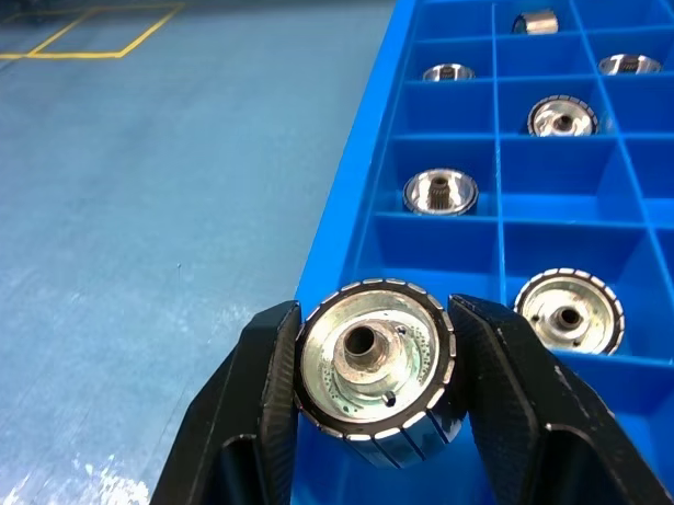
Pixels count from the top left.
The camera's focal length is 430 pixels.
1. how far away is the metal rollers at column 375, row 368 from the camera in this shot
The camera is 89 mm from the metal rollers at column 375, row 368.
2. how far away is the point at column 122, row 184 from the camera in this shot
The camera is 364 mm from the point at column 122, row 184.
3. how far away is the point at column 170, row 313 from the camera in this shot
The camera is 271 mm from the point at column 170, row 313.
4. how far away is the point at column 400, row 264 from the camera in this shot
The camera is 206 mm from the point at column 400, row 264.
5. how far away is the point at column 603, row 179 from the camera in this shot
The camera is 211 mm from the point at column 603, row 179.
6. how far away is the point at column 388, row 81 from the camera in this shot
The camera is 223 mm from the point at column 388, row 81.
